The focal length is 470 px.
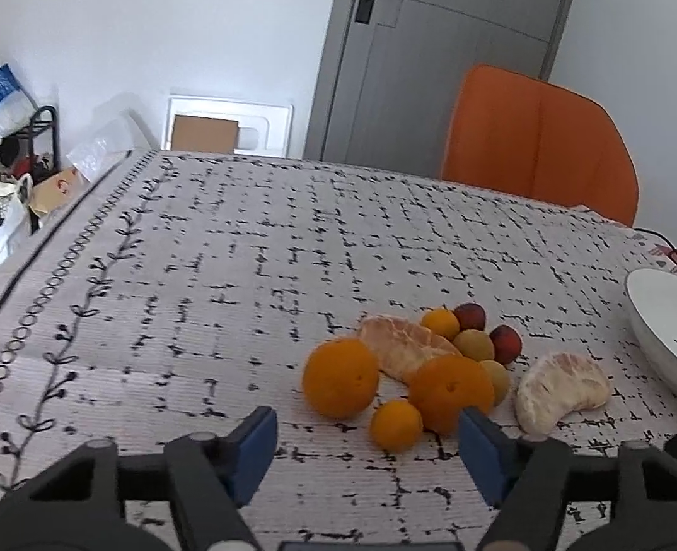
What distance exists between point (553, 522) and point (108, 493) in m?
0.076

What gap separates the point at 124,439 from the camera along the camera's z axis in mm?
184

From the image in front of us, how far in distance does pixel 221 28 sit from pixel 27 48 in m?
0.786

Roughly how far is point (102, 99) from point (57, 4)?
44.0 cm

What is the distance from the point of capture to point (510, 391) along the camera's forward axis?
26.1 cm

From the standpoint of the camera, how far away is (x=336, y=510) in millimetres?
178

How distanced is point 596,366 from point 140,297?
0.294 m

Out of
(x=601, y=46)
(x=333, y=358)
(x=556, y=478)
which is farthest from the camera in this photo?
(x=601, y=46)

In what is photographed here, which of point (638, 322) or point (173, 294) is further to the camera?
point (638, 322)

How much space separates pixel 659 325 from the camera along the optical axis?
349 mm

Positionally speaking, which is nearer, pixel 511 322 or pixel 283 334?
pixel 283 334

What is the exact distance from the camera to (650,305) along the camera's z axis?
1.163ft

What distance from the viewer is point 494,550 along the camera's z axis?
0.057 m

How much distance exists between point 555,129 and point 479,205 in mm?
454

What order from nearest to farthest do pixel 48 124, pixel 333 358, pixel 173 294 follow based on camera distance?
pixel 333 358
pixel 173 294
pixel 48 124

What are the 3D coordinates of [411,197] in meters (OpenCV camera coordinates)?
(0.077, -0.084, 0.492)

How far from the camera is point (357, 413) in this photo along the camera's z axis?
217 millimetres

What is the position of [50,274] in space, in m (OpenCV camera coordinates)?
(-0.194, -0.003, 0.273)

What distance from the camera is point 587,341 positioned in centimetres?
32.0

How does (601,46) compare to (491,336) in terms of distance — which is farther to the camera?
(601,46)

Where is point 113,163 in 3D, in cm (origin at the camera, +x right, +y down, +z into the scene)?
(-24.9, -12.6, 46.6)

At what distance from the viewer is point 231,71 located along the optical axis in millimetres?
1532

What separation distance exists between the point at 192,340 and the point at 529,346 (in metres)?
0.219
